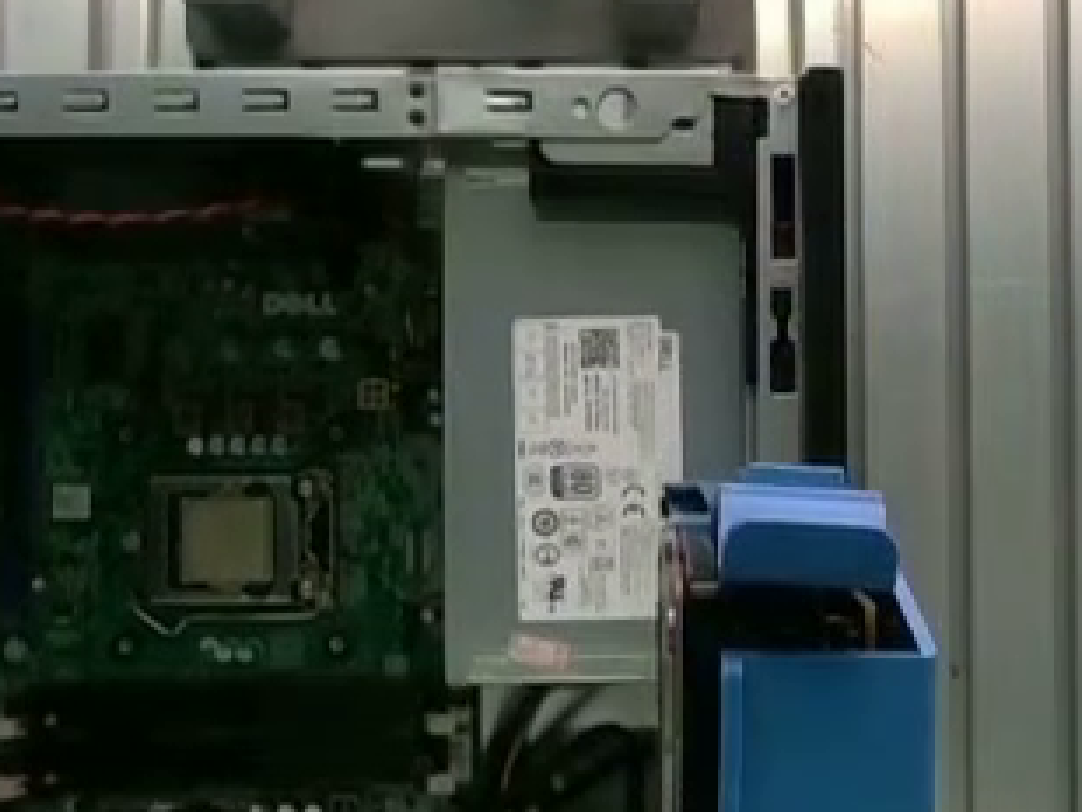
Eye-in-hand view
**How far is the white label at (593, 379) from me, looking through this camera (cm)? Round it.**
36

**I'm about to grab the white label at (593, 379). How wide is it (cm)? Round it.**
4

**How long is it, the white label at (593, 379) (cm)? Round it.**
8

